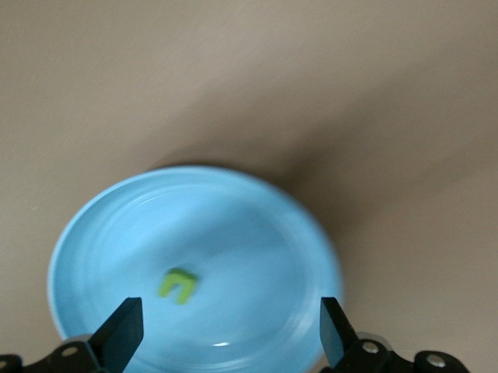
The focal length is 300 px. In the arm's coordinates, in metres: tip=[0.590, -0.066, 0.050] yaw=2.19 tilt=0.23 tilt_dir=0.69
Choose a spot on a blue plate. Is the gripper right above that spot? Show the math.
Blue plate: pixel (230, 266)
Spot straight below the gripper: (235, 254)
Gap right in the image ~ -0.004 m
Gap up in the image ~ -0.009 m
Image right, in the arm's axes = (cos(yaw), sin(yaw)) = (cos(2.19), sin(2.19)) = (-0.580, 0.814)
Image up, in the arm's axes = (-sin(yaw), cos(yaw)) = (-0.814, -0.580)
Move = gap right * image right + gap up * image up = -0.004 * (-0.580, 0.814) + (-0.009) * (-0.814, -0.580) = (0.010, 0.002) m
New position = tip + move = (0.590, -0.066) + (0.010, 0.002) = (0.600, -0.064) m
Length of the move = sqrt(0.010**2 + 0.002**2) = 0.010 m
Lined up (within 0.02 m)? 0.010 < 0.02, so yes
